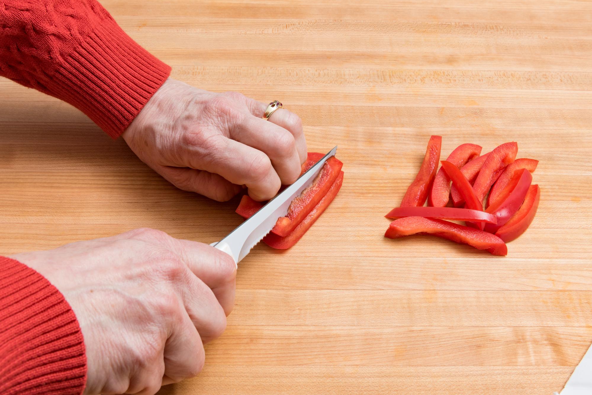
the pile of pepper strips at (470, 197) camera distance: 0.495 m
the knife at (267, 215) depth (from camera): 0.459 m
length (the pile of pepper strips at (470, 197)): 0.115 m
